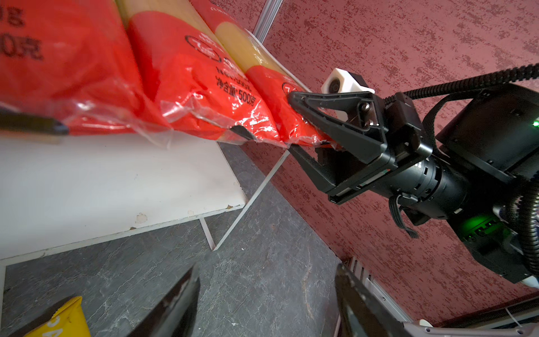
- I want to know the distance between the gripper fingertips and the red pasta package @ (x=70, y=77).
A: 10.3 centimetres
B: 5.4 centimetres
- A
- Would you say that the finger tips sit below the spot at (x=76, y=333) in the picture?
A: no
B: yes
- A
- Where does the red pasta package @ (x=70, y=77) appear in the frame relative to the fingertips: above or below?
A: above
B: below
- A
